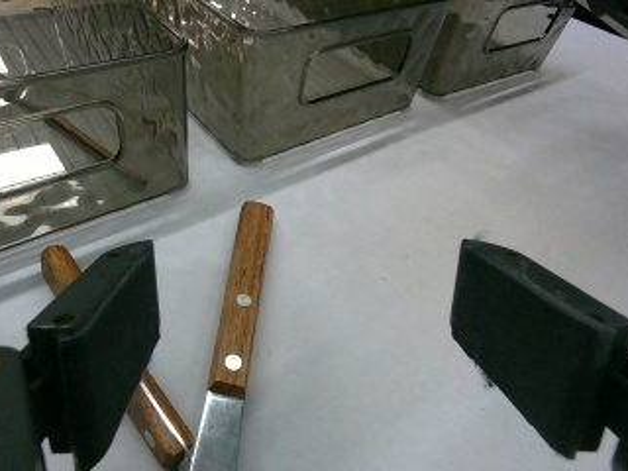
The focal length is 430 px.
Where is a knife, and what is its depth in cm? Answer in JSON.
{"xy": [218, 432], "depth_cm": 13.7}
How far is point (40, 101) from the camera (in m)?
0.152
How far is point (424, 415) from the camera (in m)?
0.159
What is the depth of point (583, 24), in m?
0.481
